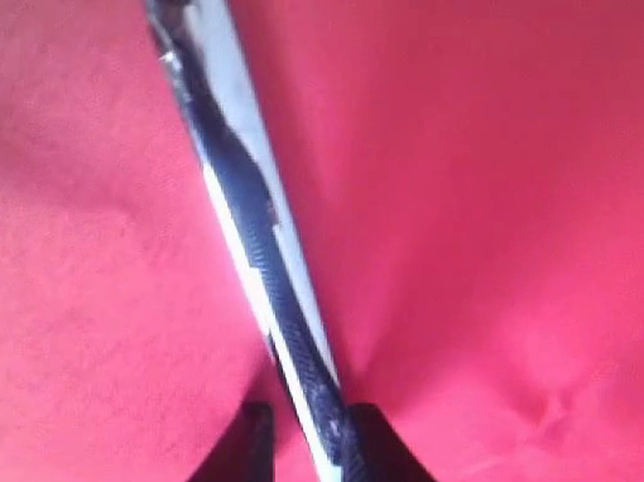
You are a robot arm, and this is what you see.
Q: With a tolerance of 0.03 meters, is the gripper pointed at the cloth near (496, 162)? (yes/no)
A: no
